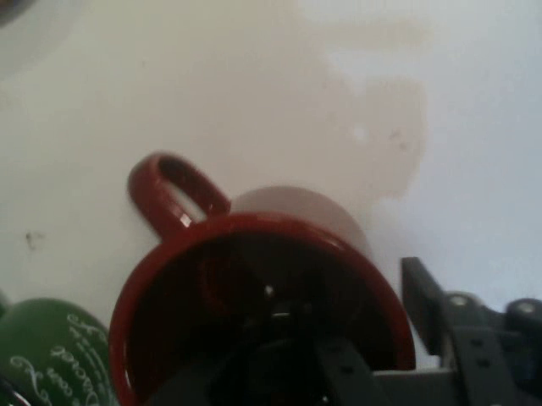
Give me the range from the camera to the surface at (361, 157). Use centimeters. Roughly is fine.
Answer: 24
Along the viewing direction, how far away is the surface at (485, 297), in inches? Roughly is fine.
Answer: 10
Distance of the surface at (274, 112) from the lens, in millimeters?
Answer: 240
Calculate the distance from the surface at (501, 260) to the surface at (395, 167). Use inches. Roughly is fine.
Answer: 3
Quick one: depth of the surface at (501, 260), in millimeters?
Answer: 245
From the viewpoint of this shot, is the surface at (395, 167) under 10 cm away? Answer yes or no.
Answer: no
